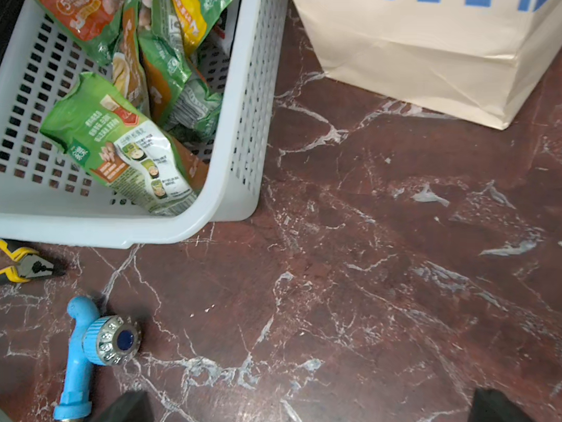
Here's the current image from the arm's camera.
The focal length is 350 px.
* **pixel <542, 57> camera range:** 20cm
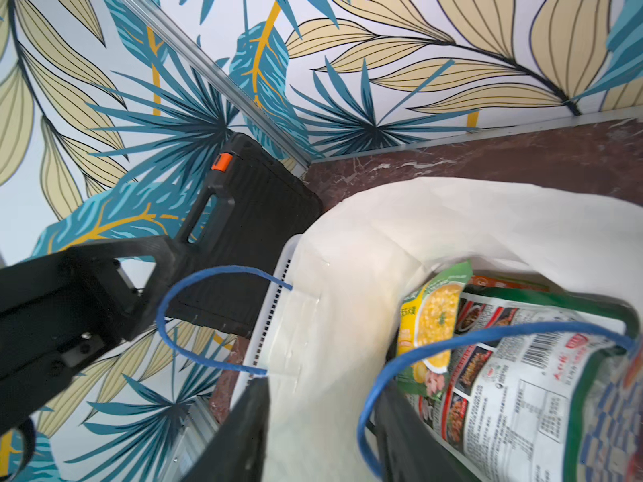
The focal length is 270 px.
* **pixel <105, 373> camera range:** 60cm
